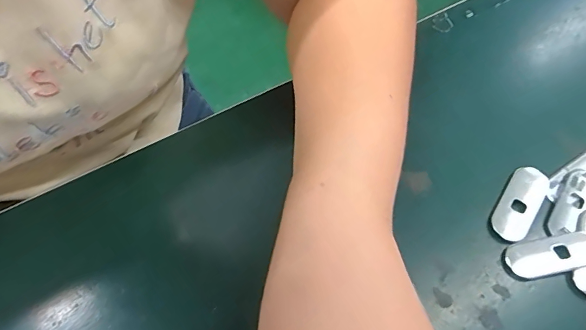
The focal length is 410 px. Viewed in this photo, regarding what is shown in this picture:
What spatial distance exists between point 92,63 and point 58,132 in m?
0.056

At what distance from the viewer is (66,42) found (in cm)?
18.7

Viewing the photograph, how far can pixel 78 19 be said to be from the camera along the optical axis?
19.1 centimetres

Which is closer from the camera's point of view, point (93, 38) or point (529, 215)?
point (93, 38)

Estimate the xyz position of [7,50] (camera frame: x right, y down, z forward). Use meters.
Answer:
(-0.134, -0.054, 0.182)

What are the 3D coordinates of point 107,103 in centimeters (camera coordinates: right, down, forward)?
(-10.8, -3.6, 22.9)

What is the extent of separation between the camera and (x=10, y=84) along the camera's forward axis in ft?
0.635

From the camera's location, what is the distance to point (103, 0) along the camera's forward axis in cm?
19.9

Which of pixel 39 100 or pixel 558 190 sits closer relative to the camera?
pixel 39 100

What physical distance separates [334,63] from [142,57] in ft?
0.377

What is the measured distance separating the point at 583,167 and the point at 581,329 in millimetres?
94

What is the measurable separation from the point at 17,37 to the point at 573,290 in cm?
30.1

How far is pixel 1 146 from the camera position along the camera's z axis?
0.715 feet

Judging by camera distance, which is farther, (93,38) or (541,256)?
(541,256)

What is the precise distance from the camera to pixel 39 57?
0.186 metres

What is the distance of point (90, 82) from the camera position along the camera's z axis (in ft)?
0.690

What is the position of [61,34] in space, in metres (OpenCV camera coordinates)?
(-0.109, -0.061, 0.183)

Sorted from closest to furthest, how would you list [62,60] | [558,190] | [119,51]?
[62,60]
[119,51]
[558,190]

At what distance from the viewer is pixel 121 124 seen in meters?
0.298

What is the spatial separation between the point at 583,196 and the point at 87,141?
0.320 metres

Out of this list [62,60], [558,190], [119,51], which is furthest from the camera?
[558,190]

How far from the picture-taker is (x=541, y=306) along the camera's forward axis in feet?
0.726

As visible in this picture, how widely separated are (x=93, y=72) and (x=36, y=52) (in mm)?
30
